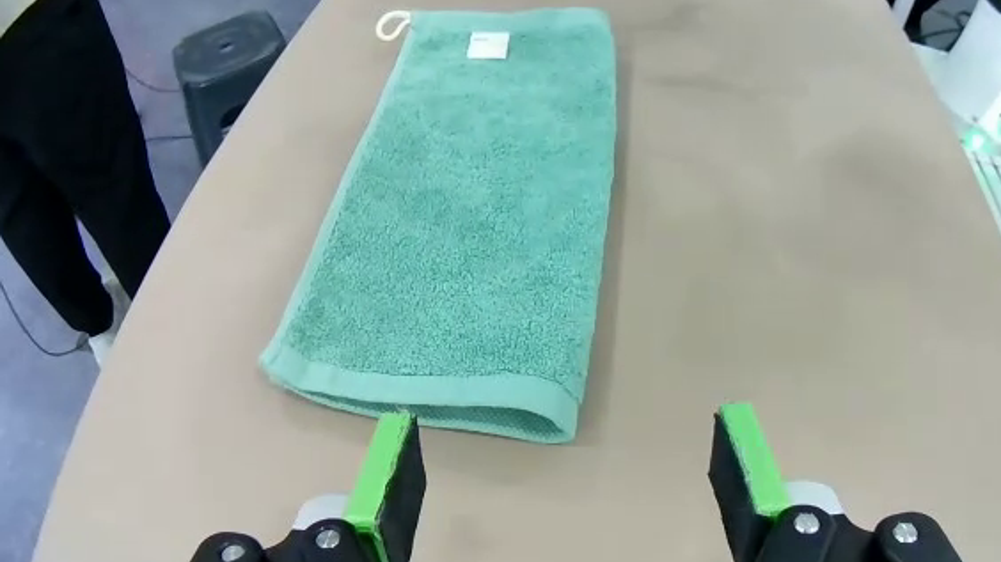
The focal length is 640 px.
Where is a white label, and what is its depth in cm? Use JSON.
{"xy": [487, 45], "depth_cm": 51.6}
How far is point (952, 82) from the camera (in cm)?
73.1
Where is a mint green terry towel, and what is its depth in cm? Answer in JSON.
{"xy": [448, 293], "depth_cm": 35.8}
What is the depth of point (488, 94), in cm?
47.3
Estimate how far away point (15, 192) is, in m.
0.789
